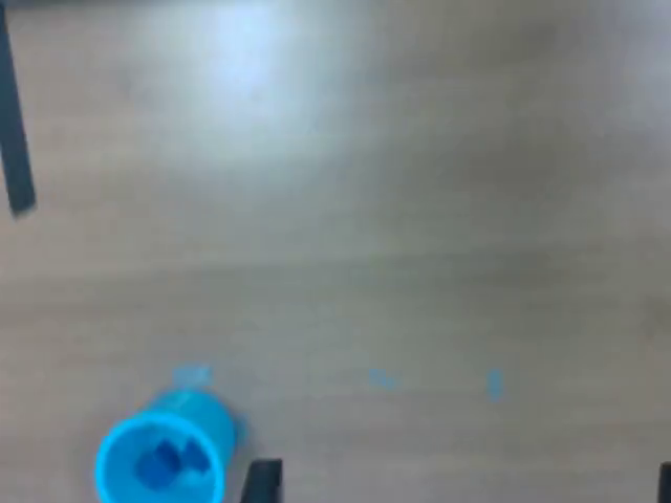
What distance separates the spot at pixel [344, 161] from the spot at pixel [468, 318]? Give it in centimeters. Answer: Measured in 3D, the distance from the spot at pixel [344, 161] to the spot at pixel [468, 318] is 16.0cm.
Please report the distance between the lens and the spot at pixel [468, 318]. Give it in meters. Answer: The spot at pixel [468, 318] lies at roughly 0.516m from the camera.
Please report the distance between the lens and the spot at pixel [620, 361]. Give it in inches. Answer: The spot at pixel [620, 361] sits 20.2in from the camera.
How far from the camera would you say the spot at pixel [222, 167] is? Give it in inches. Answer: The camera is separated from the spot at pixel [222, 167] by 20.0in.
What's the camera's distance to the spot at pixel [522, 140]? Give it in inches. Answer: The spot at pixel [522, 140] lies at roughly 19.1in from the camera.
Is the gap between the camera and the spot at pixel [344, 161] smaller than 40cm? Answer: No
